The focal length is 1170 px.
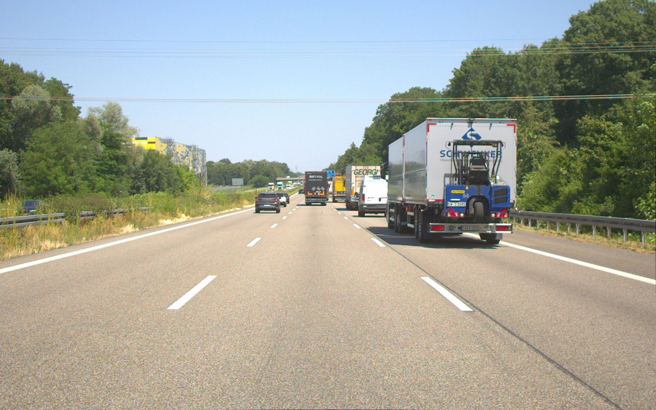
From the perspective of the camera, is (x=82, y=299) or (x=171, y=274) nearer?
(x=82, y=299)

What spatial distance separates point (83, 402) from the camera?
8386 millimetres

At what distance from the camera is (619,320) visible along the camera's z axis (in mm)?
14019

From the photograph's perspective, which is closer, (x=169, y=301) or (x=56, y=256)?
(x=169, y=301)

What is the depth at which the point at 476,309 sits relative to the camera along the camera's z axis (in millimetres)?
15182

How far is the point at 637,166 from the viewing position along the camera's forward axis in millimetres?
46293

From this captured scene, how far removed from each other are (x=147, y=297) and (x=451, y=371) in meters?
7.58

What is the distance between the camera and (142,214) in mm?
51636

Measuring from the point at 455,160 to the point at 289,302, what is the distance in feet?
54.1

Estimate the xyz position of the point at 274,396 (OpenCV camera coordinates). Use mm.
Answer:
(-381, 1449, 8726)

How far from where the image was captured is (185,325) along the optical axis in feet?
43.1

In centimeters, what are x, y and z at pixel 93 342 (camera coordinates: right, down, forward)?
(-232, 140, 1169)

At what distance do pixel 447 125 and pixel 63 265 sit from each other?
12495 millimetres

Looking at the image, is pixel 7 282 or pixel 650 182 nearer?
pixel 7 282

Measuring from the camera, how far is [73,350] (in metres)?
11.1

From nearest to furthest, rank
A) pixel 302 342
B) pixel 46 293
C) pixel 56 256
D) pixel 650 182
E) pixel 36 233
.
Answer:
pixel 302 342, pixel 46 293, pixel 56 256, pixel 36 233, pixel 650 182

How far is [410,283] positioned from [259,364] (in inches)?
366

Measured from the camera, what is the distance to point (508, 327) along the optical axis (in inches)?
517

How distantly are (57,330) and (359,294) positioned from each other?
5891mm

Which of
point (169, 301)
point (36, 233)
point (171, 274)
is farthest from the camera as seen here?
point (36, 233)

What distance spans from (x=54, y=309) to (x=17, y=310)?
1.47 ft

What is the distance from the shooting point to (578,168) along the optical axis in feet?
193

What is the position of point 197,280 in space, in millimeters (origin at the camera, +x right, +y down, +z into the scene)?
(-2171, 1338, 19876)
